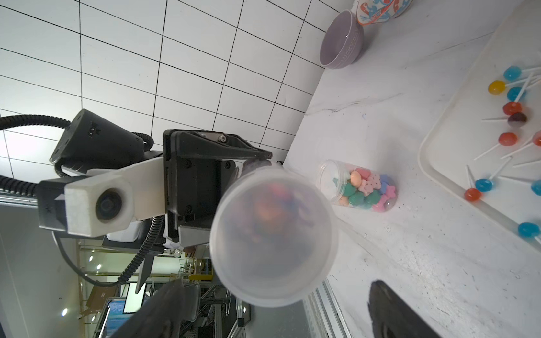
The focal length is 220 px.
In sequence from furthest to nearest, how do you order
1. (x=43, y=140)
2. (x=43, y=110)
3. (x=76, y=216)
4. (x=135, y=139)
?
1. (x=43, y=140)
2. (x=43, y=110)
3. (x=135, y=139)
4. (x=76, y=216)

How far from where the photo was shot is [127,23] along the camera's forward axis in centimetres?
52.3

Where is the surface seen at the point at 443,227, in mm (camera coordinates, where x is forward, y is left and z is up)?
(278, -225, -71)

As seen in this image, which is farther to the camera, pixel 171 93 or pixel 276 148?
pixel 276 148

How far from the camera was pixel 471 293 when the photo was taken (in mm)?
241

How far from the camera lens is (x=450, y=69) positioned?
304 mm

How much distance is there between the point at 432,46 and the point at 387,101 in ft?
0.318

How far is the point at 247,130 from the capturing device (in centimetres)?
72.7

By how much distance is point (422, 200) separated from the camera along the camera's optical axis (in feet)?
1.013

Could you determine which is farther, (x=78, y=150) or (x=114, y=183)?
(x=78, y=150)

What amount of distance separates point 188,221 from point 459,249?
0.313 meters

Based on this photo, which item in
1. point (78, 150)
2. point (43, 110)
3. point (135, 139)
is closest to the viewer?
point (78, 150)

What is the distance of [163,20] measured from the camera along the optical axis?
53.4 cm

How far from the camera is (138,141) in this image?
242 mm

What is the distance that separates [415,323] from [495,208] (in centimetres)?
25.9

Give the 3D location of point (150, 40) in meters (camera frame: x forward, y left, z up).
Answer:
(0.549, 0.300, 0.299)

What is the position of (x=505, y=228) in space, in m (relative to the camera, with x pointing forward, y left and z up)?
(0.219, -0.243, -0.058)

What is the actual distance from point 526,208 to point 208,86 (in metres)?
0.657

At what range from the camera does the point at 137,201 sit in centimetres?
17.4

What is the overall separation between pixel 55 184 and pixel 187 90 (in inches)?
21.46

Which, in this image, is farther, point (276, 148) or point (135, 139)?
point (276, 148)

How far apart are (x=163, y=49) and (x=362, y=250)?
25.04 inches

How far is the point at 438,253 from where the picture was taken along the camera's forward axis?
0.278m
